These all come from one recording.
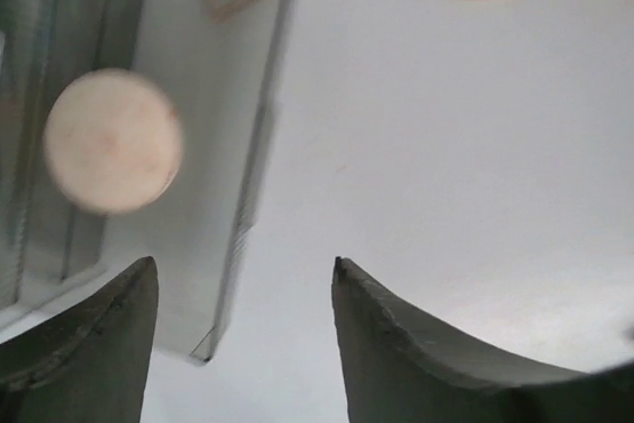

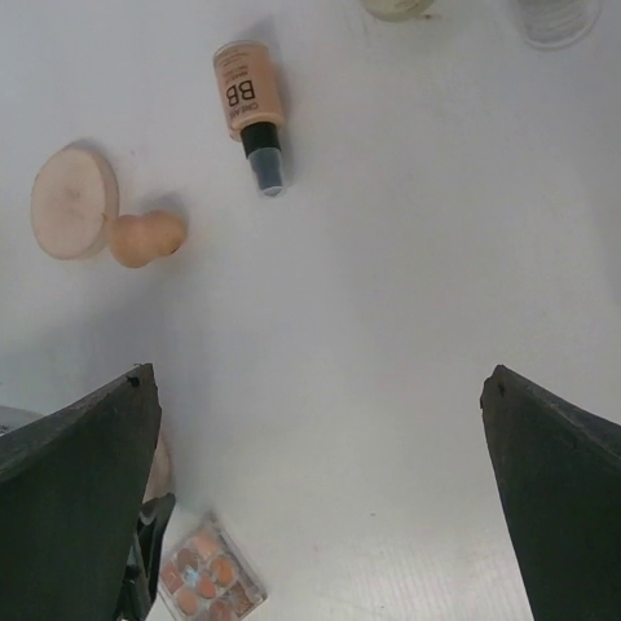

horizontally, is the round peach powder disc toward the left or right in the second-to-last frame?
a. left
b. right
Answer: a.
